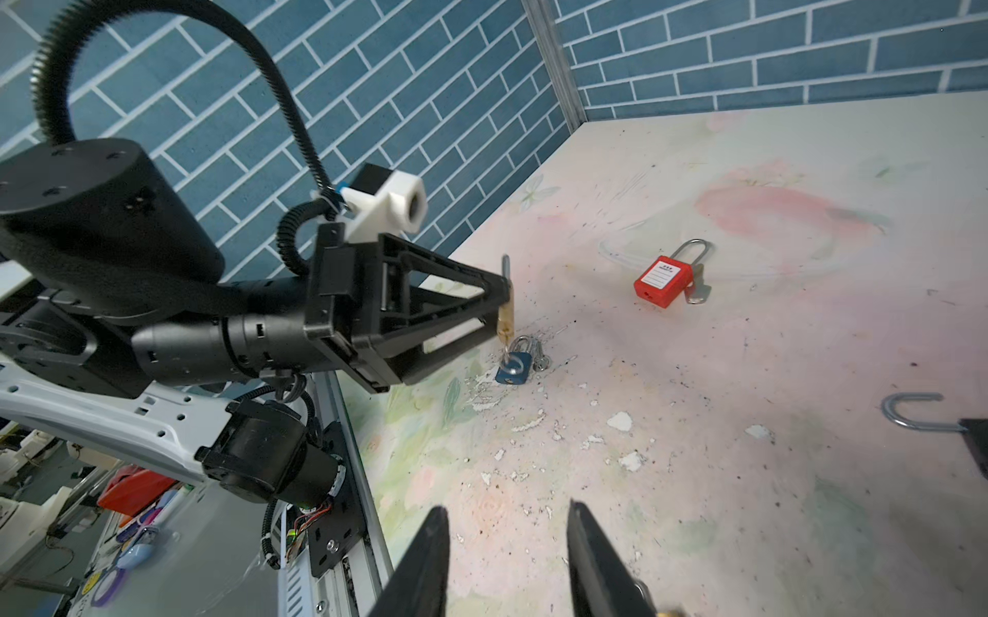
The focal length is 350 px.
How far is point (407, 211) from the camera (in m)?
0.25
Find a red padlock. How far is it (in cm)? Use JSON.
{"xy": [667, 277], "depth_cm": 36.2}
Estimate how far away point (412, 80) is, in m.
0.62
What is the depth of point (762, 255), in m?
0.35
